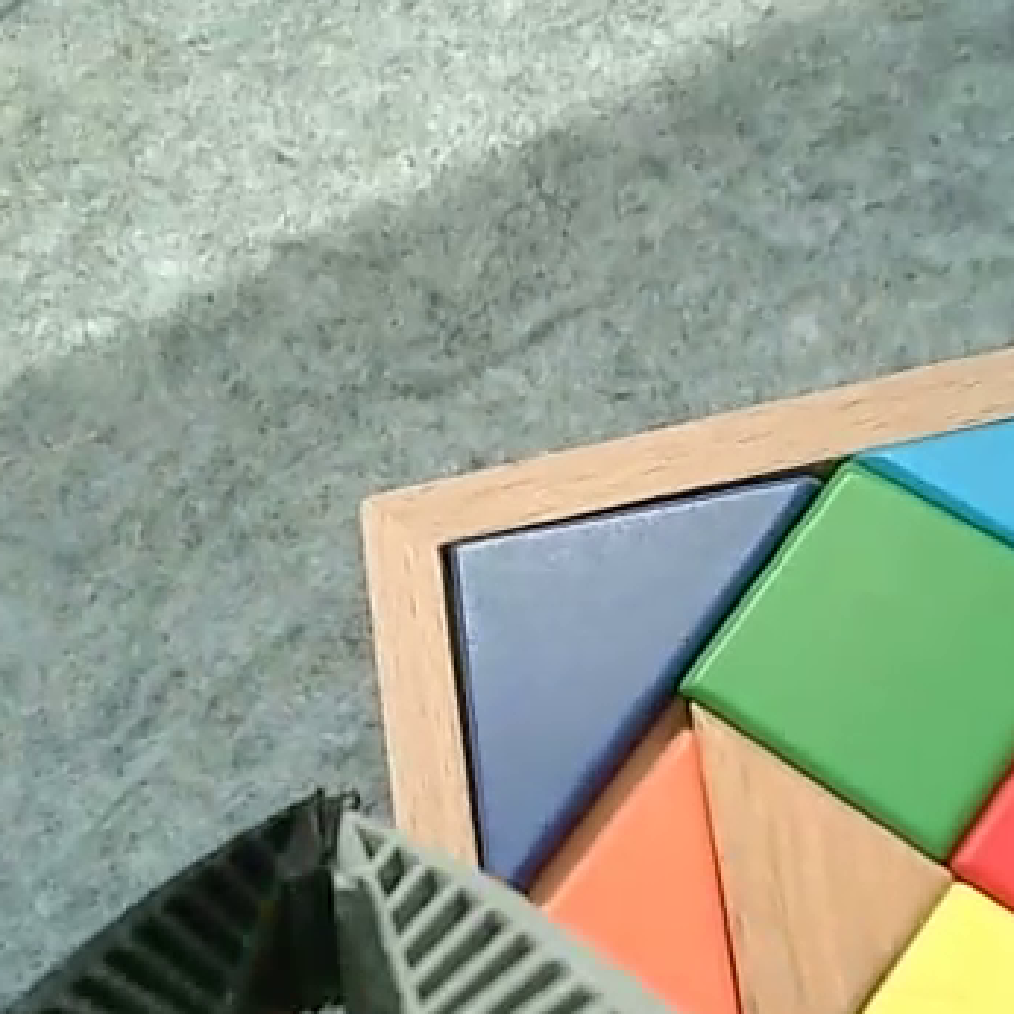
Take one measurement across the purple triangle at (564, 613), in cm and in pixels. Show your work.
Actual span ≈ 3.4 cm
Endpoints: (461, 543), (674, 688)
Apparent span = √((674 - 461)² + (688 - 543)²) = 258 px
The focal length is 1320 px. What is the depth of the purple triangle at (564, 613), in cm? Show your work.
Depth = focal length × actual span / apparent span = 1320 × 3.4 / 258 = 17.4 cm
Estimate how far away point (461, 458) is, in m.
0.19
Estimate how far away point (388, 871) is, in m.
0.12
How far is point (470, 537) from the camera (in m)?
0.18
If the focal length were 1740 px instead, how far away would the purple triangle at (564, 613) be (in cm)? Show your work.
Depth = focal length × actual span / apparent span = 1740 × 3.4 / 258 = 22.9 cm
